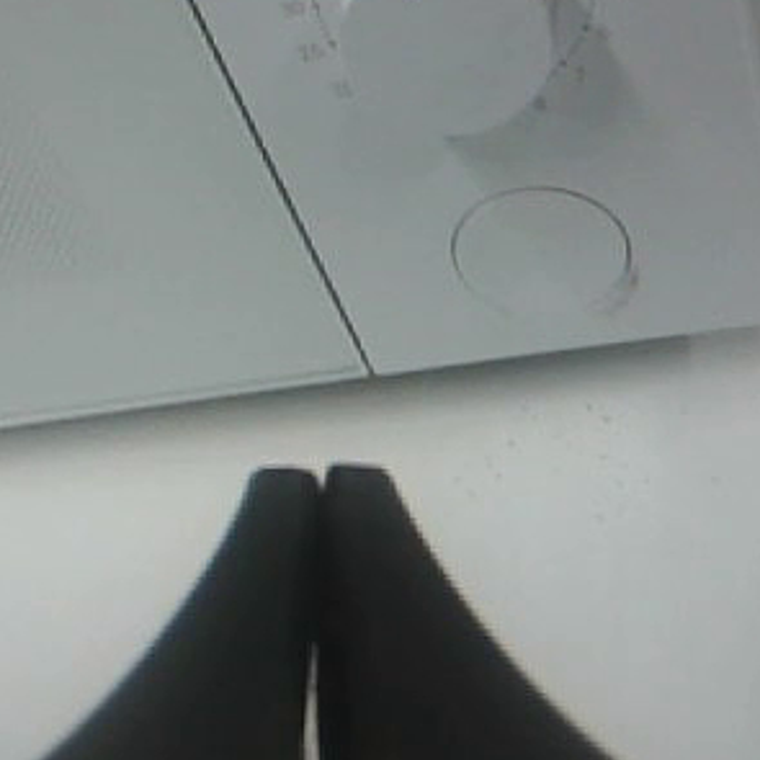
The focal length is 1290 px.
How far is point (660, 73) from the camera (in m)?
0.226
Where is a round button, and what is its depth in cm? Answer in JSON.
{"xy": [542, 248], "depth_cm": 25.6}
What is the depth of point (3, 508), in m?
0.342
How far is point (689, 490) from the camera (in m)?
0.261
